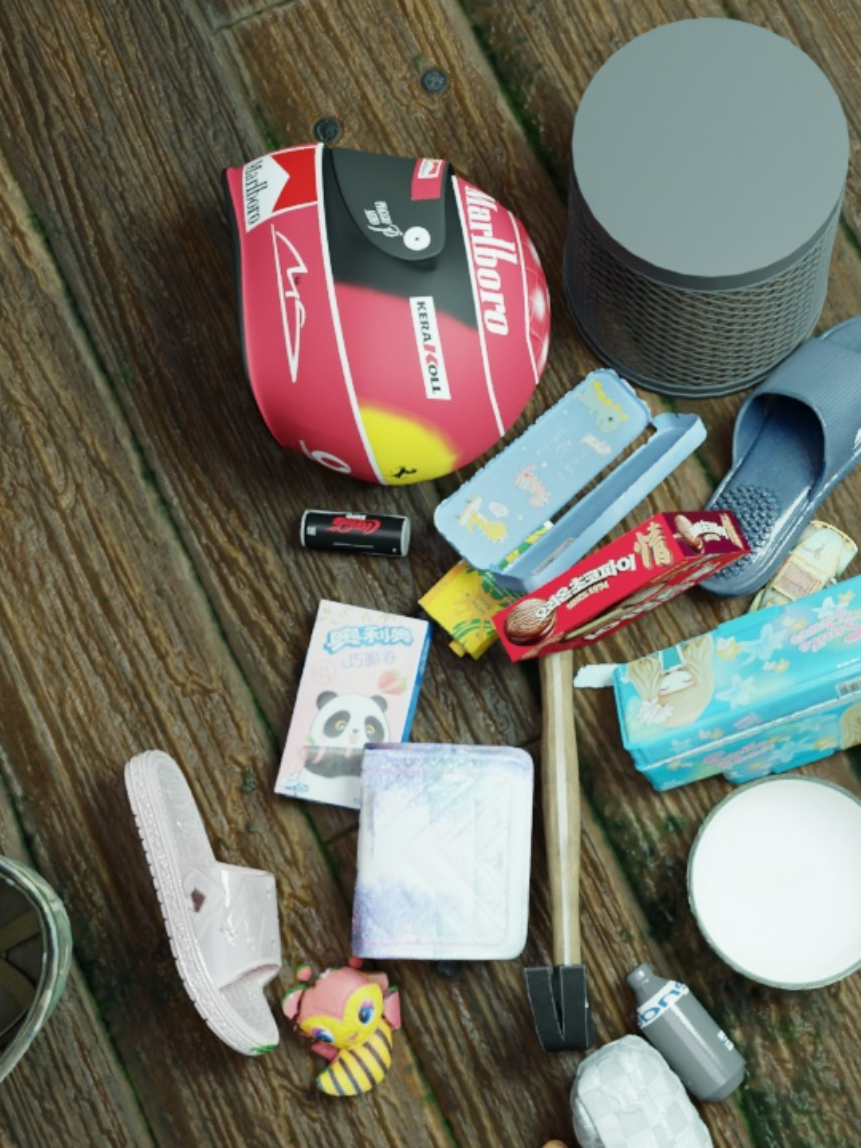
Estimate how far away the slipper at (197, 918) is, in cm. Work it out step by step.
Edge pixels: (166, 752), (253, 1056)
True size parallel to the image plane ≈ 23.3 cm
Apparent size = √((253 - 166)² + (1056 - 752)²) = 316 px
Focal length ≈ 1460 px
Depth = focal length × true size / apparent size = 1460 × 23.3 / 316 = 107.7 cm
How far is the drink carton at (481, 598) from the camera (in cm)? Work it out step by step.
Edge pixels: (552, 524), (445, 632)
True size parallel to the image plane ≈ 11.8 cm
Apparent size = √((552 - 445)² + (632 - 524)²) = 152 px
Depth = focal length × true size / apparent size = 1460 × 11.8 / 152 = 113.3 cm
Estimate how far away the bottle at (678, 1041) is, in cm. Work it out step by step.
Edge pixels: (632, 970), (730, 1094)
True size parallel to the image plane ≈ 11.8 cm
Apparent size = √((730 - 632)² + (1094 - 970)²) = 158 px
Depth = focal length × true size / apparent size = 1460 × 11.8 / 158 = 109.0 cm
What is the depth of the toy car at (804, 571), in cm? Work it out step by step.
Edge pixels: (824, 521), (756, 611)
True size parallel to the image plane ≈ 8.8 cm
Apparent size = √((824 - 756)² + (611 - 521)²) = 113 px
Depth = focal length × true size / apparent size = 1460 × 8.8 / 113 = 113.7 cm
